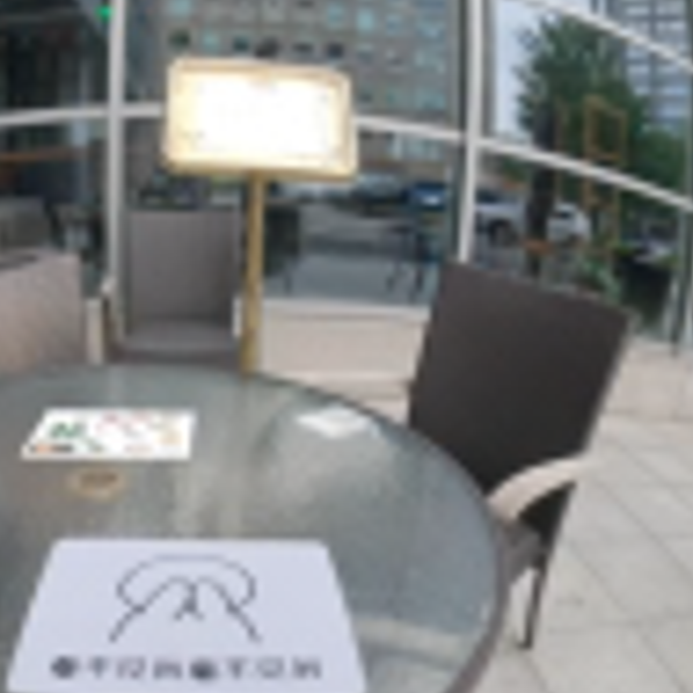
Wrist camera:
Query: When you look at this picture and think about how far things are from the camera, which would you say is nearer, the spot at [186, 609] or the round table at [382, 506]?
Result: The spot at [186, 609]
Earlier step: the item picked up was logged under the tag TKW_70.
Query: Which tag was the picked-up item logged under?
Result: TKW_70
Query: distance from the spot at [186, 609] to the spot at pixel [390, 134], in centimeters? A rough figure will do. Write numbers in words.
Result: Three hundred eight centimetres
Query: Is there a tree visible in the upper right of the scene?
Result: Yes, there is.
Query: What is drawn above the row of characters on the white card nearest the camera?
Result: A simple black line drawing
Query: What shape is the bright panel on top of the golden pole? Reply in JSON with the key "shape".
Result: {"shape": "rectangle"}
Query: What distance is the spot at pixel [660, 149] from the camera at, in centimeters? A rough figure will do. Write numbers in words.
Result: Three hundred forty-eight centimetres
